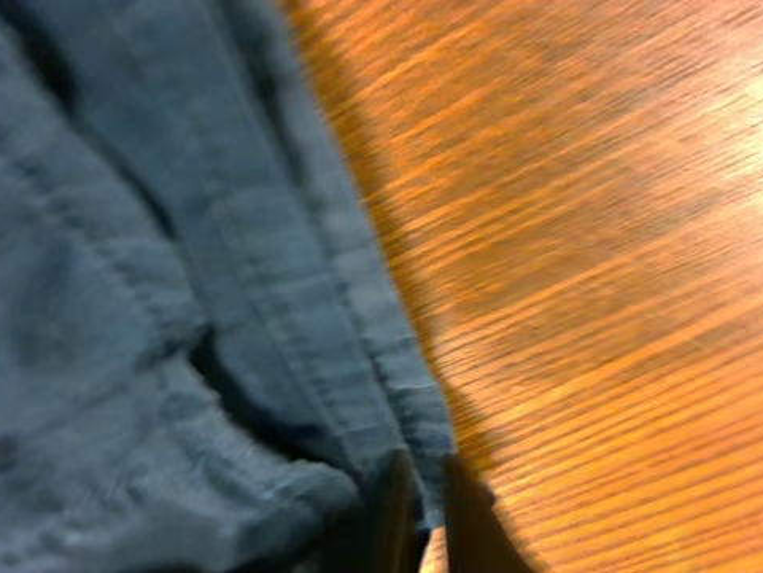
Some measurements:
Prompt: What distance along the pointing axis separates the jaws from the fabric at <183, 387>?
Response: approximately 1.1 centimetres

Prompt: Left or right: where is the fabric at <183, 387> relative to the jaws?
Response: left

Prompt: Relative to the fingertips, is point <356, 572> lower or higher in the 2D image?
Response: lower

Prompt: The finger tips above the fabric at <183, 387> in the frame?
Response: no

